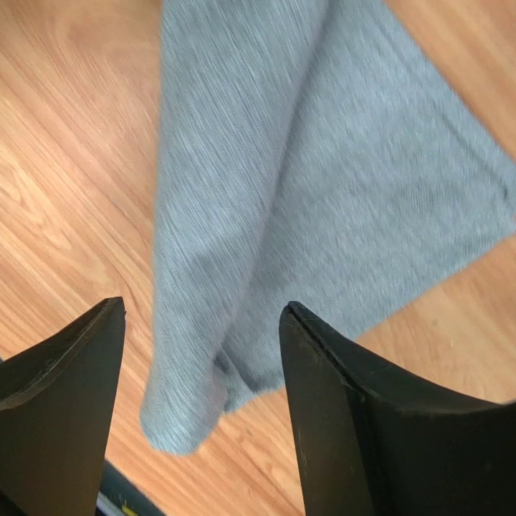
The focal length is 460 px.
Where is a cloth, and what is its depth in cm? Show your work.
Position in the image: (342, 188)
Edges: (156, 220), (501, 238)
Span in pixels = sqrt((501 - 156)**2 + (238 - 220)**2) = 345 px
Physical span ~ 16.7 cm
Depth = focal length * physical span / span in pixels = 460 * 16.7 / 345 = 22.3 cm
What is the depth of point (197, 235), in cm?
21.8
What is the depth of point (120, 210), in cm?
23.9
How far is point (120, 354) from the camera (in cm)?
14.6
